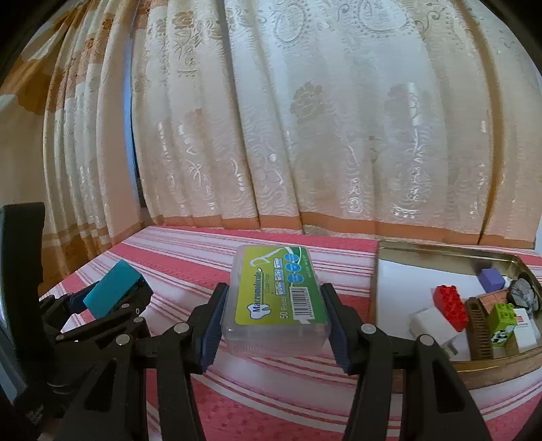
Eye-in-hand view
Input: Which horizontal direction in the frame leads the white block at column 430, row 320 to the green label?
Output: left
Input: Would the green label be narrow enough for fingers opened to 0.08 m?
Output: yep
